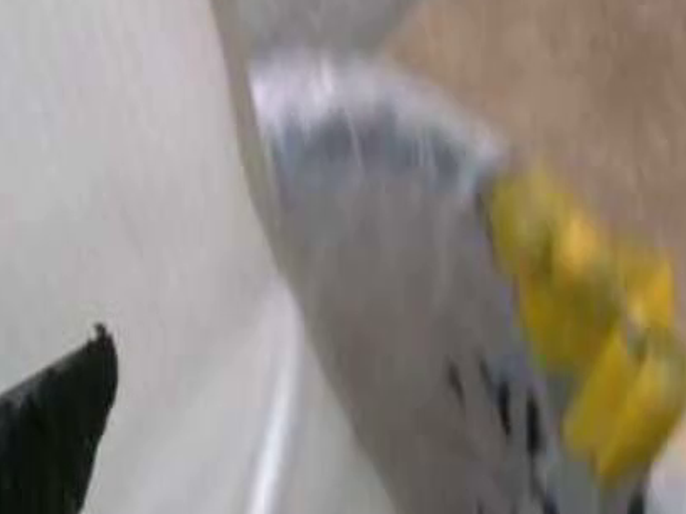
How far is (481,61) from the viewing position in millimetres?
716

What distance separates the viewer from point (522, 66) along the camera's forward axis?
0.701 meters

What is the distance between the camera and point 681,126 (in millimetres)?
624

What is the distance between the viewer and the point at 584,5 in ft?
2.348

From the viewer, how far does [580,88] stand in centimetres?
67.2

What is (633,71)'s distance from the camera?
664 mm

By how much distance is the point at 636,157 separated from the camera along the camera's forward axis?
2.039ft

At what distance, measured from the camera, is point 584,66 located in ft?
2.235

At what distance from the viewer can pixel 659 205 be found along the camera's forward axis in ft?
1.947
